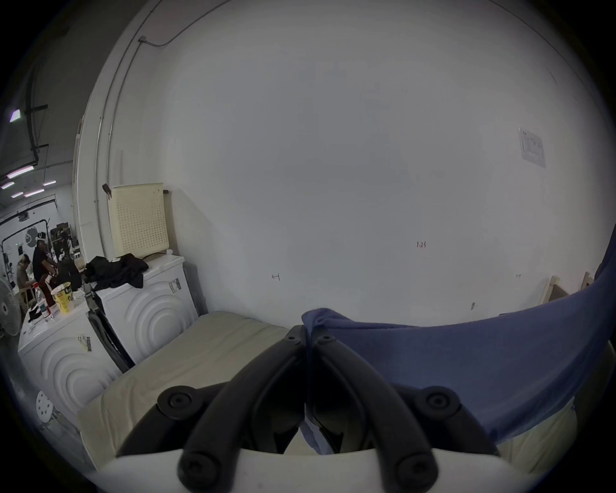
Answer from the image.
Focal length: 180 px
From this vantage point, how far off is point (281, 140)?
roughly 0.704 m

How far away from the viewer does point (350, 154) sit?
roughly 0.636 m

Roughly how far is point (279, 232) from point (449, 133) in the actual scene?
roughly 0.852 m

For the log: distance between point (163, 234) and point (371, 269)?
roughly 1.263 m

How far from the camera would you say point (371, 269) is?
roughly 0.726 m

